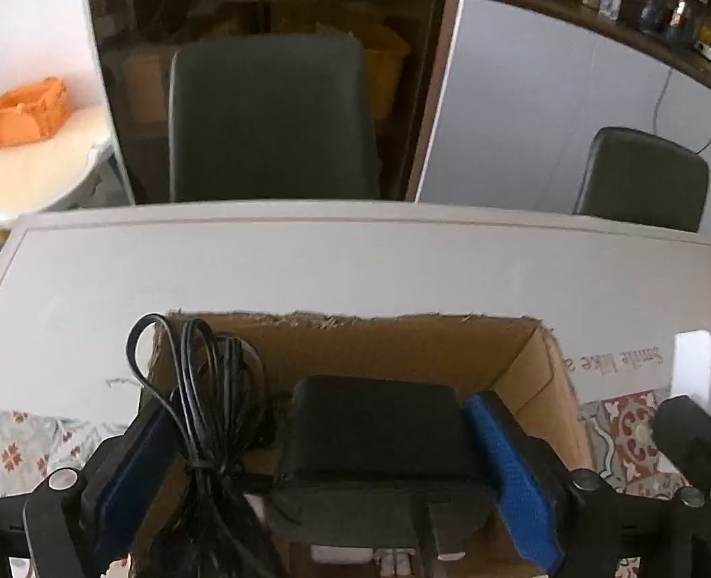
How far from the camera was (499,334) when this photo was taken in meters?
0.244

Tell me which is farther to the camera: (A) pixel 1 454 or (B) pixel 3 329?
(B) pixel 3 329

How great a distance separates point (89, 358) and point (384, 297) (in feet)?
1.023

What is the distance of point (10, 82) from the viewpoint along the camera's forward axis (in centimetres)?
97.5

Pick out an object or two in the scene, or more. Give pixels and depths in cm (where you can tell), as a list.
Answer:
- black adapter (376,454): 9.2 cm
- open box (544,379): 23.7 cm
- cord (201,433)

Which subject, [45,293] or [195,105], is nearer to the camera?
[45,293]

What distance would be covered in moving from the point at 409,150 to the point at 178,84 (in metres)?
0.683

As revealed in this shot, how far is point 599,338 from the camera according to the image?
1.424 feet

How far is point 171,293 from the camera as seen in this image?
0.409m

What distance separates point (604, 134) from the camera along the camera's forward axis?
20.83 inches

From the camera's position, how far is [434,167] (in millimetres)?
1017

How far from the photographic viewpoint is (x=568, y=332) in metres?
0.435

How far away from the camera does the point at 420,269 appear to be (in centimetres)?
46.8

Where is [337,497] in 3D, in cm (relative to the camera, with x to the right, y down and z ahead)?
(-0.3, 4.7, 8.6)

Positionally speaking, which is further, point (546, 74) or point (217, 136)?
point (546, 74)

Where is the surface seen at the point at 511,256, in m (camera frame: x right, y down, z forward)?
(0.200, -0.041, 0.502)

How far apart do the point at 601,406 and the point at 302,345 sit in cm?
34.0

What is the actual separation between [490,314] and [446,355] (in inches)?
7.91
